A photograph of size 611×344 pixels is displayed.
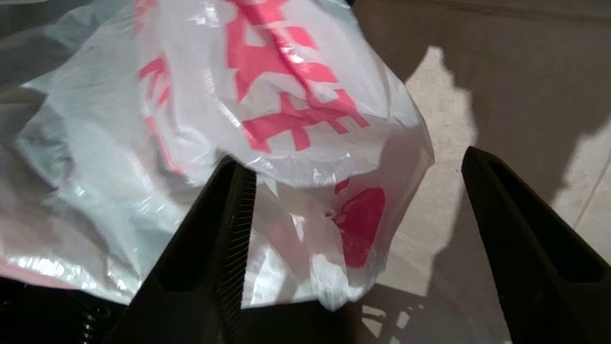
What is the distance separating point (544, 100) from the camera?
33.4 centimetres

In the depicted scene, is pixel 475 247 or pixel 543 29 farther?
pixel 475 247

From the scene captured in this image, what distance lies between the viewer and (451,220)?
1.399ft

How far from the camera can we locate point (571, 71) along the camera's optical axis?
31.5cm

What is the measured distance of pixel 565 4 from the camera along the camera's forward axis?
29.5 centimetres

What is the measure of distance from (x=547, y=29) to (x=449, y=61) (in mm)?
76

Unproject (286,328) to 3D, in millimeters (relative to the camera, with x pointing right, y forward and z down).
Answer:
(-22, 491, 184)

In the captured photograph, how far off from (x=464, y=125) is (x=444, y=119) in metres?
0.019

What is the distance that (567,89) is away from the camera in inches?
12.73

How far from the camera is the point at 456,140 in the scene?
15.04 inches

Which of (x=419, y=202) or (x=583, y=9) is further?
(x=419, y=202)

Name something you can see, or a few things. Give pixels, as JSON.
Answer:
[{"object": "new bag", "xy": [277, 70]}]

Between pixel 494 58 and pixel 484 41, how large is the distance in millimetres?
16

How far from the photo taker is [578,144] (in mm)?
341

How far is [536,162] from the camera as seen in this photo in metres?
0.362

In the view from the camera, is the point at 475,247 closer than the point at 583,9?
No

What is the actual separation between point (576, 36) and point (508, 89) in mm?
61

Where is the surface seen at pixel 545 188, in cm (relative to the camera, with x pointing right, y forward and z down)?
(21.9, 36.8, 1.5)
